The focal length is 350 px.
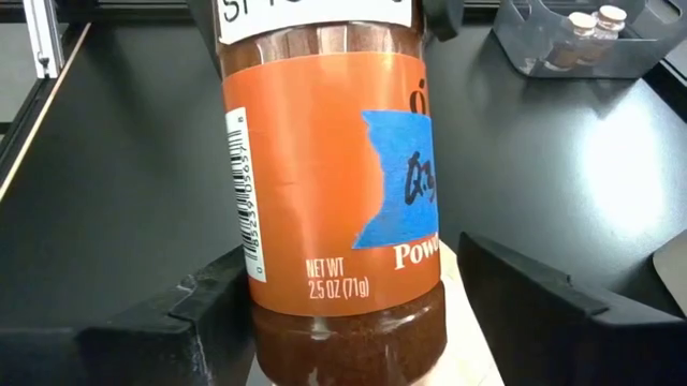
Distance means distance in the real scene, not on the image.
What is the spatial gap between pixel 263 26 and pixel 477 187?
0.304 m

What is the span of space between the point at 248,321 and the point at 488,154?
12.96 inches

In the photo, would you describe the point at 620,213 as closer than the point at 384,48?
No

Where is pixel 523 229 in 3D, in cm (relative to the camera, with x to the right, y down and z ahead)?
(16.0, 3.6, 30.5)

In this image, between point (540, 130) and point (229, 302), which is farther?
point (540, 130)

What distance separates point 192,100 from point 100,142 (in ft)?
0.315

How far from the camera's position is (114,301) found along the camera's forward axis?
0.809ft

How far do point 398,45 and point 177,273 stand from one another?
25.5cm

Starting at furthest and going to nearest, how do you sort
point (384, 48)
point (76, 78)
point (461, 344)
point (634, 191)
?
point (76, 78) > point (634, 191) > point (461, 344) > point (384, 48)

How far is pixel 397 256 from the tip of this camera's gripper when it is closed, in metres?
0.044

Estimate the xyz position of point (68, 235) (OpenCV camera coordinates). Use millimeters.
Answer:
(-216, 37, 273)

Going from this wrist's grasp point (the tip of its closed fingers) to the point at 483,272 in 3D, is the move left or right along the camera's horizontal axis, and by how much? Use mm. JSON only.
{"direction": "right", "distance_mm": 27}

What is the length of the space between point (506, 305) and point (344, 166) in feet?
0.176

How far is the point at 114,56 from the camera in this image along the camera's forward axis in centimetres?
40.5

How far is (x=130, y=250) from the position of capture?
270 mm

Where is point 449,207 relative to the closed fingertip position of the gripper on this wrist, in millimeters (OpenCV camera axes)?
(86, -2, 204)

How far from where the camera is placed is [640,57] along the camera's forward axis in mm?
418

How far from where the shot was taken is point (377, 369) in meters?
0.064

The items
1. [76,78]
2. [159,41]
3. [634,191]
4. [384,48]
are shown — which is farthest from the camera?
[159,41]

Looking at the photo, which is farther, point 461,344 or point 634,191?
point 634,191

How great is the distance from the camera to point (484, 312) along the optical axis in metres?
0.092

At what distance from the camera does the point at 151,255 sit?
26.9cm

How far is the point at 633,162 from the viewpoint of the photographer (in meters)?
0.362

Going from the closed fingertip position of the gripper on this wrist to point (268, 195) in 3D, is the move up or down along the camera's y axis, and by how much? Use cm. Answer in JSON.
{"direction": "up", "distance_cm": 1.7}

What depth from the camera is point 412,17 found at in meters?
0.065

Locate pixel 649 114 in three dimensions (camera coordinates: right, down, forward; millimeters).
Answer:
(367, -89, 410)

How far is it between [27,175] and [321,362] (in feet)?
1.197
